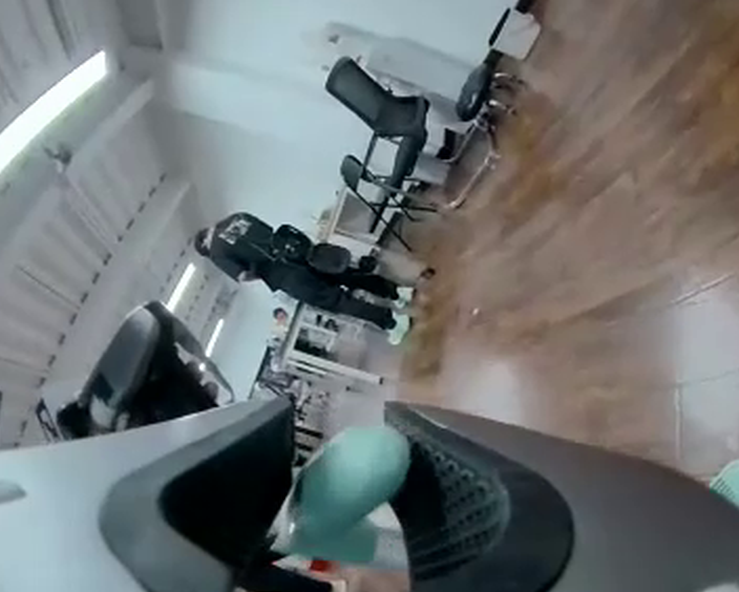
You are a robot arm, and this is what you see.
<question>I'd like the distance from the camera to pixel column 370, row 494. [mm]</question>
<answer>84</answer>
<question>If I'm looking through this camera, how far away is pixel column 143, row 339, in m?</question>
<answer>0.178</answer>
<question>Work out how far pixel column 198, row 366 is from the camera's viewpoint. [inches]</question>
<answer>8.8</answer>
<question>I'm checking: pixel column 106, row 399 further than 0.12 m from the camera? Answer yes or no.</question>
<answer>yes</answer>
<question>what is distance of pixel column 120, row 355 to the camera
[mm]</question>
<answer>176</answer>
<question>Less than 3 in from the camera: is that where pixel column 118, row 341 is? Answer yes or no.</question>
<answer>no</answer>
